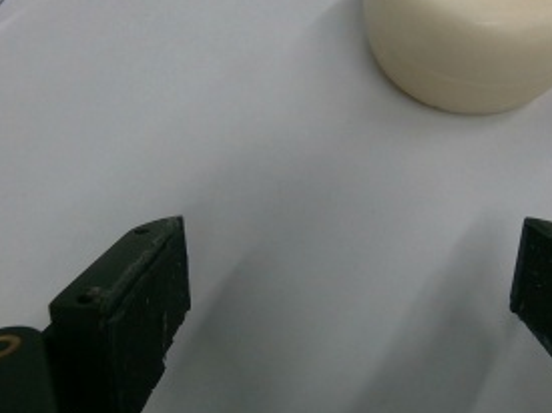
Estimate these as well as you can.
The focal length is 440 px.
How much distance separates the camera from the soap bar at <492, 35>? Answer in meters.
The distance between the lens and the soap bar at <492, 35> is 0.10 m.
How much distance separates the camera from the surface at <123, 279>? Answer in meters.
The distance between the lens and the surface at <123, 279> is 0.07 m.
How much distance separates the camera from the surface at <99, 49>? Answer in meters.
The distance between the lens and the surface at <99, 49> is 0.16 m.
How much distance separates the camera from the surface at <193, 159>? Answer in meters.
The distance between the lens and the surface at <193, 159> is 0.14 m.
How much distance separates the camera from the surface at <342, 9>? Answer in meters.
The distance between the lens and the surface at <342, 9> is 0.16 m.
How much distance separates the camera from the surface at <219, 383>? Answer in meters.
The distance between the lens and the surface at <219, 383> is 0.11 m.
